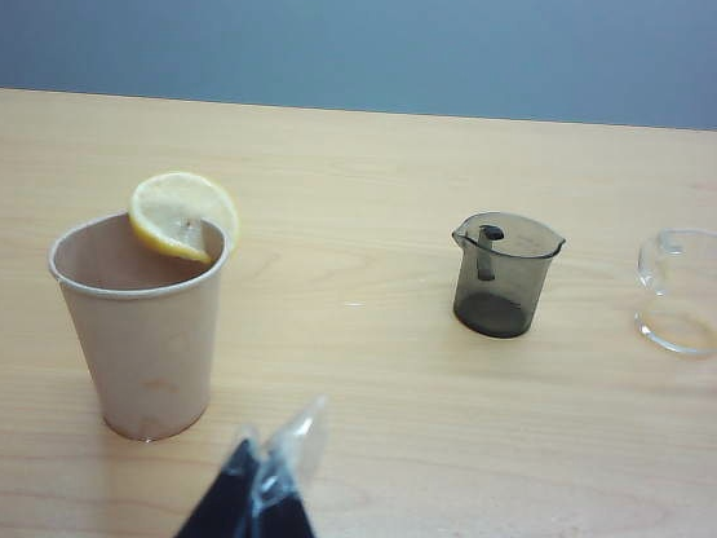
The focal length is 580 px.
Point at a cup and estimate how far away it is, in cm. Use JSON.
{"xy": [141, 304], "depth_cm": 23.4}
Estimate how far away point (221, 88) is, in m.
0.744
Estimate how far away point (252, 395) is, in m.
0.312
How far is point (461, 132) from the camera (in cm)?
70.9
